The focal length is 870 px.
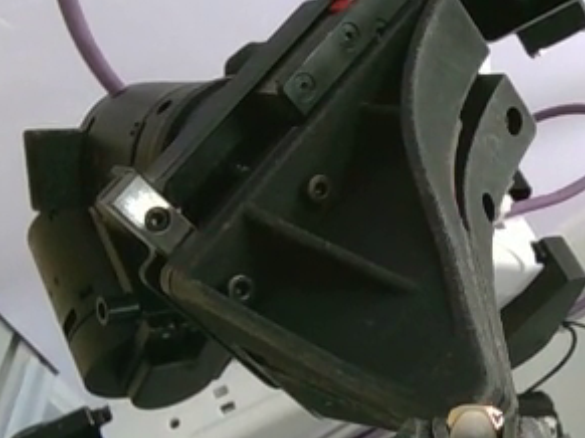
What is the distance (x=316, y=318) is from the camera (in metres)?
0.184

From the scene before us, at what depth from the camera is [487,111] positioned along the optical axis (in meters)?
0.225

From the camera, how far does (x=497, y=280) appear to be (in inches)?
17.89

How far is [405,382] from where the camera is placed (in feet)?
0.522

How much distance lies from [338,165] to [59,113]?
1.876ft

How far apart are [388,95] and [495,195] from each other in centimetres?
3.7

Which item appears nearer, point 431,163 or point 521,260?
point 431,163

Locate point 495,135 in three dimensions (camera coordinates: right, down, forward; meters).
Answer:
(0.053, -0.022, 0.226)

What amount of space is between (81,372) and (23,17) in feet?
1.463

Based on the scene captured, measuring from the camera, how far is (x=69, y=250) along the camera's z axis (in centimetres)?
34.3

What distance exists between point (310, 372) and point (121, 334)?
16.1 centimetres

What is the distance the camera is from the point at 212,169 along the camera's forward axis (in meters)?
0.220

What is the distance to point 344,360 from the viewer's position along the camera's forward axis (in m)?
0.172

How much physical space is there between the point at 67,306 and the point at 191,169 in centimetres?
14.2

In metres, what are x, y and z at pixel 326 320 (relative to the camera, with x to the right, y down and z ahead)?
(0.007, 0.021, 0.182)

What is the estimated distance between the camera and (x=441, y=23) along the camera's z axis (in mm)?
215

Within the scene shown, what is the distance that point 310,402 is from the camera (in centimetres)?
20.8

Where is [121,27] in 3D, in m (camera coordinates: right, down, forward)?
(-0.122, -0.143, 0.720)

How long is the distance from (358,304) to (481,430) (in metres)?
0.047
